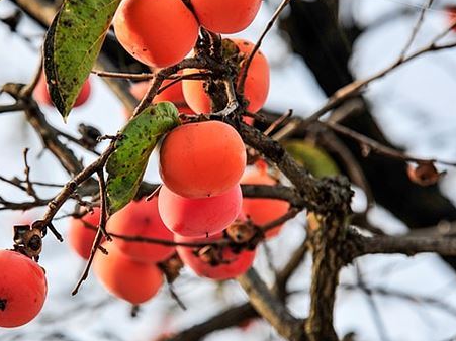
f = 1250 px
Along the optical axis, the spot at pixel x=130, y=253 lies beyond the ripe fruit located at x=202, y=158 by 328 mm.
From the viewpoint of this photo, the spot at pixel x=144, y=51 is 900 mm away.
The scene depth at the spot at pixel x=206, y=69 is 937 mm.
